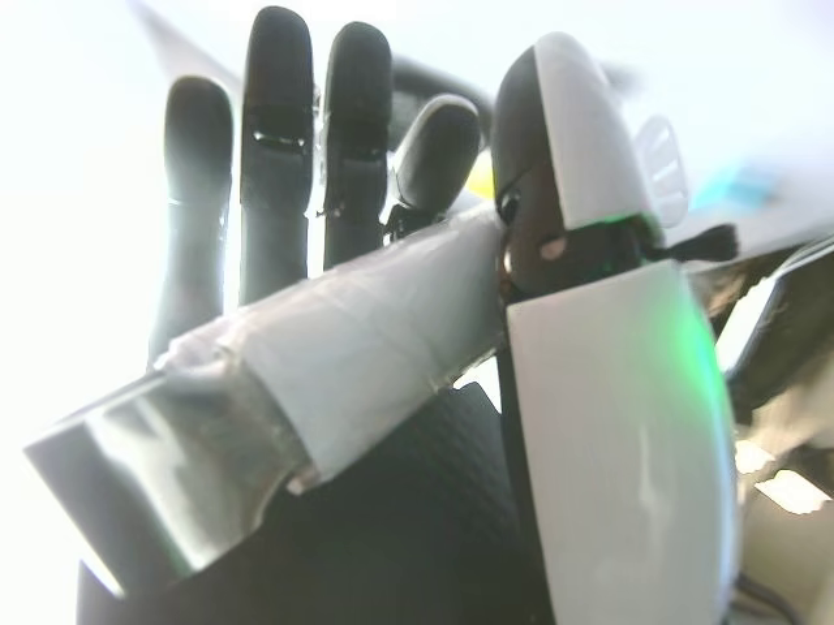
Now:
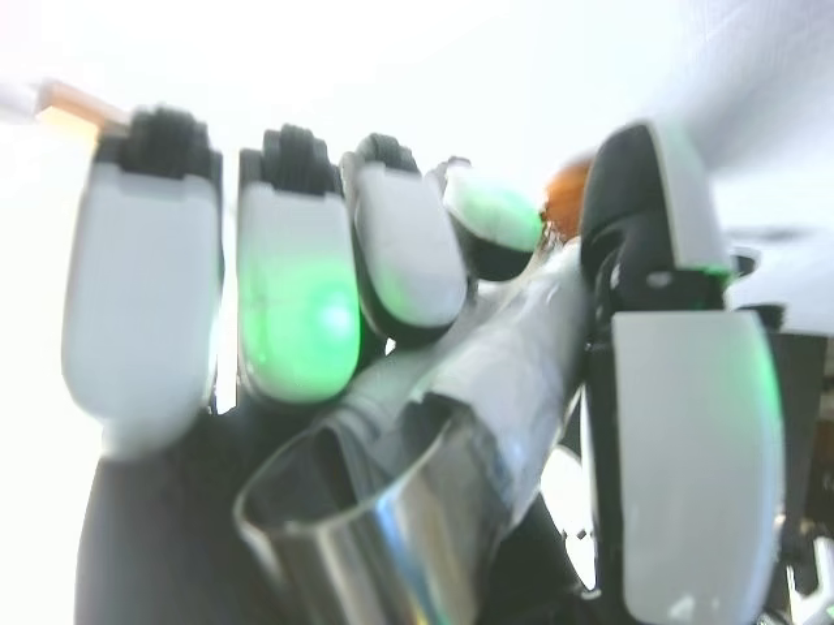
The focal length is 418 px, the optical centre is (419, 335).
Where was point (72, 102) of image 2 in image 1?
out of view
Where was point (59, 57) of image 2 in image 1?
out of view
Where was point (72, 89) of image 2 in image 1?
out of view
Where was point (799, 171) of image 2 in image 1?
[680, 88]
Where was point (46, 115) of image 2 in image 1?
out of view
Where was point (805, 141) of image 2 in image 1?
[691, 65]
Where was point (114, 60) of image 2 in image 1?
out of view
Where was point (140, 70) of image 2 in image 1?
out of view
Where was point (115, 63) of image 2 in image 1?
out of view
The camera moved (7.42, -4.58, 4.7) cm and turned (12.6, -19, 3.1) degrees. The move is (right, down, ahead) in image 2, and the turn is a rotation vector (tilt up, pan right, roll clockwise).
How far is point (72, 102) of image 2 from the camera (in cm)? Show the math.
In image 1: out of view, so can't triangulate
Depth by eye ≈ 19.5 cm
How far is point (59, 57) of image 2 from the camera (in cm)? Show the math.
In image 1: out of view, so can't triangulate
Depth by eye ≈ 17.2 cm
